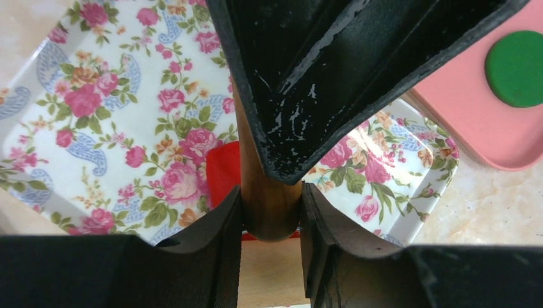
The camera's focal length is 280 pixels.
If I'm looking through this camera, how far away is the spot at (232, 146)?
Approximately 20.0 cm.
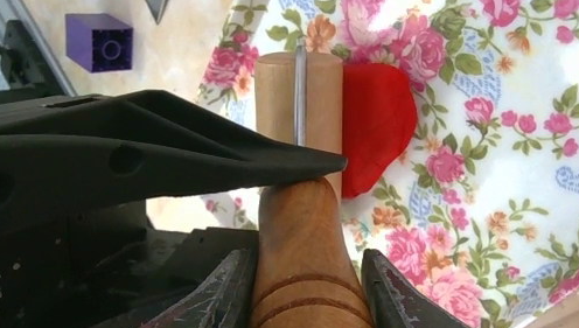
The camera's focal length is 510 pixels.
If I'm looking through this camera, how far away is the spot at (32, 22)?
Approximately 49.3 cm.
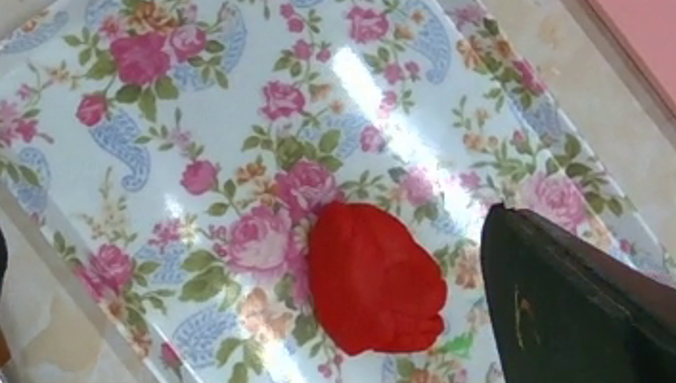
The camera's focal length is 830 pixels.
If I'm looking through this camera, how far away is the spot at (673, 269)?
Approximately 40.1 cm.
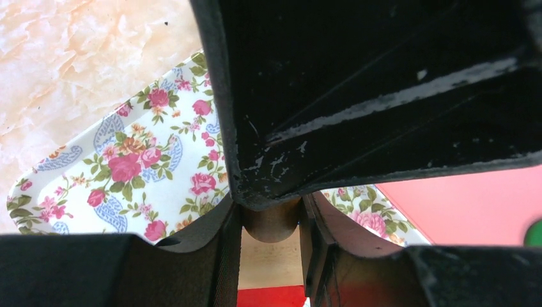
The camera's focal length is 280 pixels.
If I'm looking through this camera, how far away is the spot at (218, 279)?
Approximately 7.5 cm.
